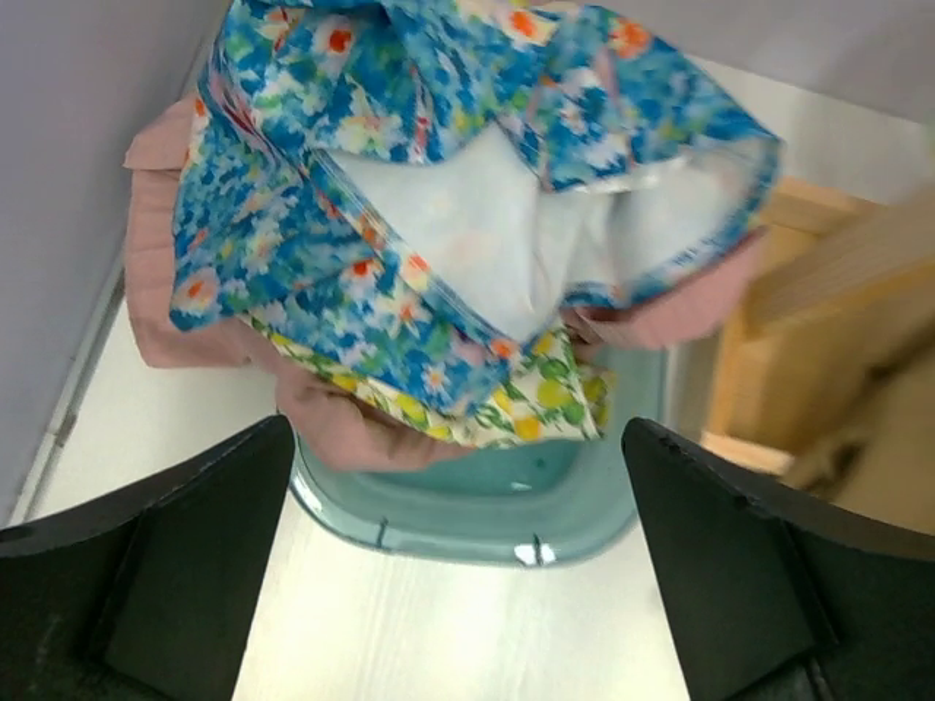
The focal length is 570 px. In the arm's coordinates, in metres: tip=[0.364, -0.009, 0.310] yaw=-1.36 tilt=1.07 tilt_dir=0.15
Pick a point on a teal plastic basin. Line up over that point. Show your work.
Teal plastic basin: at (482, 514)
Where the gripper would land: (423, 456)
Offset right in the picture ≈ 0.043 m
Offset up in the picture ≈ -0.041 m
Picture right, in the arm's axes = (cos(yaw), sin(yaw)) = (cos(-1.36), sin(-1.36)) = (0.209, -0.978)
Picture up, in the arm's axes = (-sin(yaw), cos(yaw)) = (0.978, 0.209)
Move = offset right × picture right + offset up × picture up = 0.043 × (0.209, -0.978) + (-0.041) × (0.978, 0.209) = (-0.031, -0.051) m
Goal = tip + move = (0.364, -0.009) + (-0.031, -0.051) = (0.333, -0.060) m
Distance to move = √((-0.031)² + (-0.051)²) = 0.060 m
Already lined up (within 0.02 m)? 0.060 ≥ 0.02, so no
